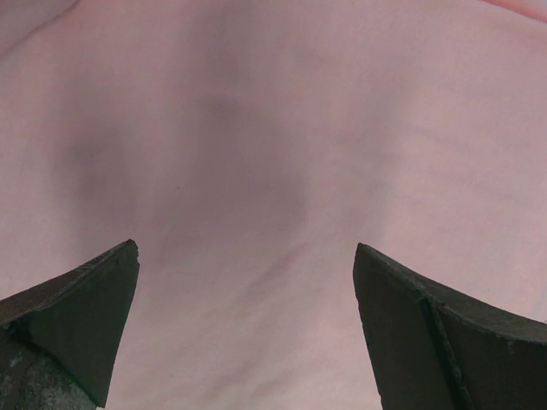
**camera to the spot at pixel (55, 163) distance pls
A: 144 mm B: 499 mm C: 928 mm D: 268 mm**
A: 144 mm

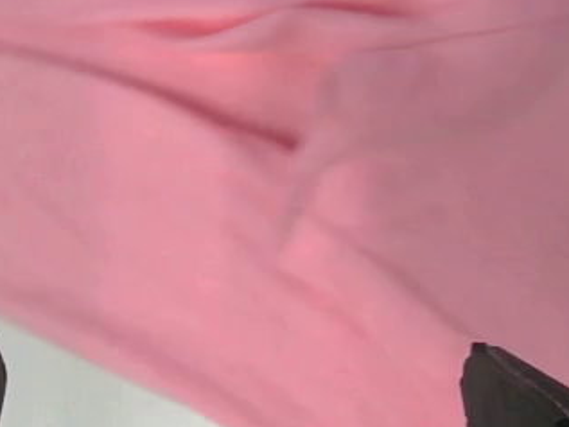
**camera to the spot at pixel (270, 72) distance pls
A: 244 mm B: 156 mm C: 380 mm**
A: 244 mm

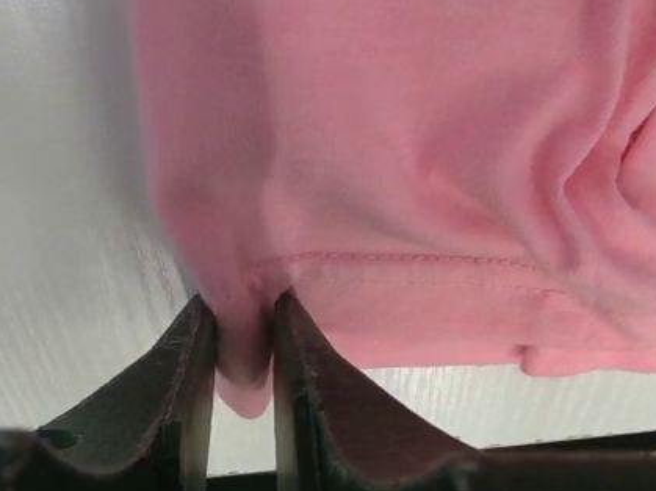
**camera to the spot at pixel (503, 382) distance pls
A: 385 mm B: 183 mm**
B: 183 mm

